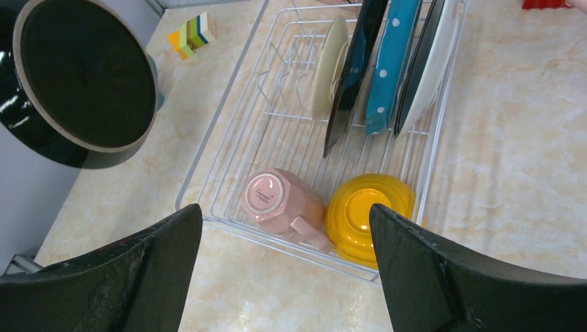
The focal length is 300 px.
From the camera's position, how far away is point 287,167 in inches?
19.55

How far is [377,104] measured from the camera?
32.2 cm

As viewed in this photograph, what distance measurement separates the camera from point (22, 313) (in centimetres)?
5.0

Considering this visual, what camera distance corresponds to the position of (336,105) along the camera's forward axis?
0.286 metres

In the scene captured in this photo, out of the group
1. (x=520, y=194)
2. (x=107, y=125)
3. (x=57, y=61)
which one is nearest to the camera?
(x=57, y=61)

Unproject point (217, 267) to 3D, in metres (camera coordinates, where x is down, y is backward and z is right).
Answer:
(0.158, -0.475, -0.122)

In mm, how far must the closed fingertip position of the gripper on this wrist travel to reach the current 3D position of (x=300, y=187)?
209

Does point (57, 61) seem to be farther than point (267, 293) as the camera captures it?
No

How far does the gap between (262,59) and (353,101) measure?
0.363m

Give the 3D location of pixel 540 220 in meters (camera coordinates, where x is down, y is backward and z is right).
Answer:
(0.062, -0.346, 0.290)

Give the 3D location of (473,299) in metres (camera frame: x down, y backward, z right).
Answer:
(0.029, -0.065, 0.040)

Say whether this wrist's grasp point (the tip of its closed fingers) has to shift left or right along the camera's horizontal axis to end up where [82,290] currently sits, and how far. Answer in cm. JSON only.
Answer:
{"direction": "left", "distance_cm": 4.1}

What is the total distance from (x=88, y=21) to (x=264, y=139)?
0.294 metres

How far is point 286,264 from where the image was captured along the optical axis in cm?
43.7

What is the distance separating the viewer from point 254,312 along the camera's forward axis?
42.8 centimetres

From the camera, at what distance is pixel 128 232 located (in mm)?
571

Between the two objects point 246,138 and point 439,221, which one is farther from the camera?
point 246,138

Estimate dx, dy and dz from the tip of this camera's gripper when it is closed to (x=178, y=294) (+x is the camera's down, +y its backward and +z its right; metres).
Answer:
(0.029, 0.033, -0.041)

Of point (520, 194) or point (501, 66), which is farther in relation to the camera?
point (501, 66)

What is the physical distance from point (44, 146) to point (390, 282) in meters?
0.316

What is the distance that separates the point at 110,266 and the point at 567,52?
565 millimetres

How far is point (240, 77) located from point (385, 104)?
0.382m

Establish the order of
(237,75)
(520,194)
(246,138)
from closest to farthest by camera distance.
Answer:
(520,194) → (246,138) → (237,75)

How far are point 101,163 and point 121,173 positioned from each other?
1.154 feet

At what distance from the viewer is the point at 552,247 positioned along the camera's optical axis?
33.3 centimetres

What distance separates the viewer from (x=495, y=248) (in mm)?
352

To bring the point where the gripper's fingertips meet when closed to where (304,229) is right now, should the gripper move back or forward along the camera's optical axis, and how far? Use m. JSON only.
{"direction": "forward", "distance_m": 0.193}
